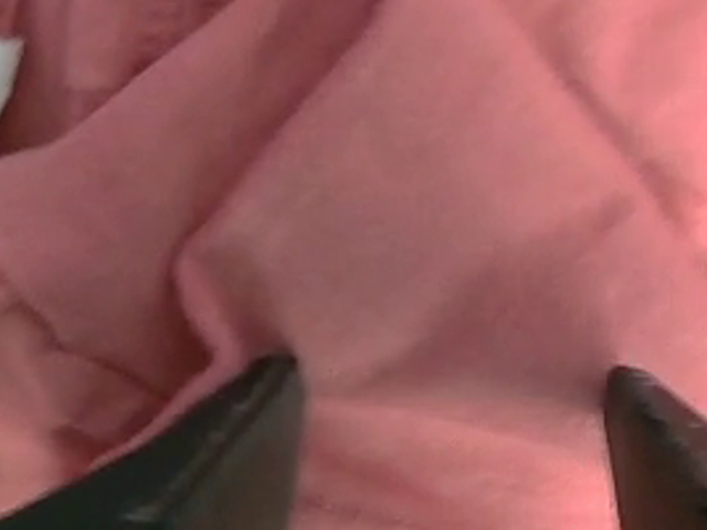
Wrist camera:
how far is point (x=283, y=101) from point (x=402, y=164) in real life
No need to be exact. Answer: Close to 2 cm.
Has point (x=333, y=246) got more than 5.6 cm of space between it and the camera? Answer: Yes.
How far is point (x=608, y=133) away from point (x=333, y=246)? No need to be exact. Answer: 5 cm
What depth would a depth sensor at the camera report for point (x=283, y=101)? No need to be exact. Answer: It's 13 cm away.
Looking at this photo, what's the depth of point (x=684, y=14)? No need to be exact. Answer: Estimated at 15 cm.
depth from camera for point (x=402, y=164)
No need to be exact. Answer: 14 cm, roughly.
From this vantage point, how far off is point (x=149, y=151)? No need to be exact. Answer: It's about 13 cm away.
